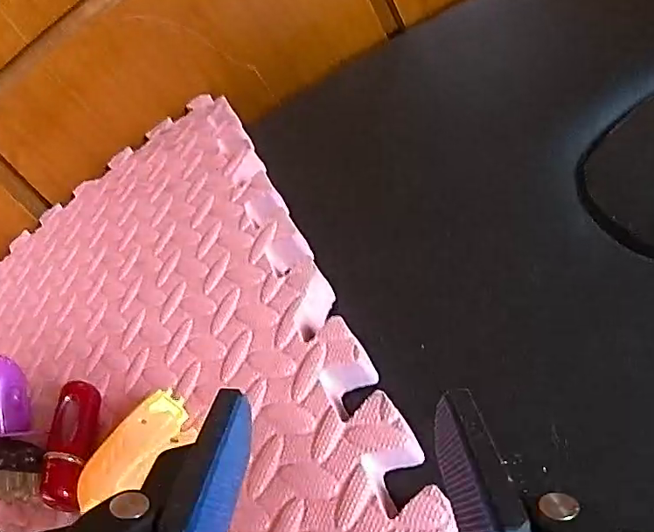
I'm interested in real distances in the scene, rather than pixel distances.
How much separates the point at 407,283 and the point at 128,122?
1.080 feet

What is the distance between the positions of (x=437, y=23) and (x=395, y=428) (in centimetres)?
36.4

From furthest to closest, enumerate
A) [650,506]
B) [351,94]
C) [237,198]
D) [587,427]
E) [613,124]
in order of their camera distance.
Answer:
[351,94] → [237,198] → [613,124] → [587,427] → [650,506]

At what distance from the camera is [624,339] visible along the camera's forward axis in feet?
0.67

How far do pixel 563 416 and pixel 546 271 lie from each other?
7.5 cm

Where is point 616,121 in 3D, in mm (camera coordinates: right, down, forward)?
(173, -87, 281)

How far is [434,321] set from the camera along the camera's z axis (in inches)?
9.88

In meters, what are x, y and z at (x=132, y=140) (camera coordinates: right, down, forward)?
(-0.184, -0.118, 0.476)

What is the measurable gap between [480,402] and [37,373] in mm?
290

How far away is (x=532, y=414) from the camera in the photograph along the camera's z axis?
202mm

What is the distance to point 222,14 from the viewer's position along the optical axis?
1.413 feet

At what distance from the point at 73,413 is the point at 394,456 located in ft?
0.57

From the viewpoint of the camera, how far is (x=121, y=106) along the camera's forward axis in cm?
45.2

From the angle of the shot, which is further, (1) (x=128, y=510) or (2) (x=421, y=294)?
(2) (x=421, y=294)

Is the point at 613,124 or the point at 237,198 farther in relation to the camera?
the point at 237,198

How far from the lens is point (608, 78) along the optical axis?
0.30m

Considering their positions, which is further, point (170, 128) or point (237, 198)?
point (170, 128)

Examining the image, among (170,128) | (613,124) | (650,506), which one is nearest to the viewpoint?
(650,506)

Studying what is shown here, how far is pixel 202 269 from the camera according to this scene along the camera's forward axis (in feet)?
1.03

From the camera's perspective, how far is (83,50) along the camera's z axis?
1.338ft

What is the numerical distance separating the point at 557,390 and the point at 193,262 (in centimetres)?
21.8

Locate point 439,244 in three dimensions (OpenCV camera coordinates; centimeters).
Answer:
(5.9, -1.1, 27.9)

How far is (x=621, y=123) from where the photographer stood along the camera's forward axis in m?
0.27
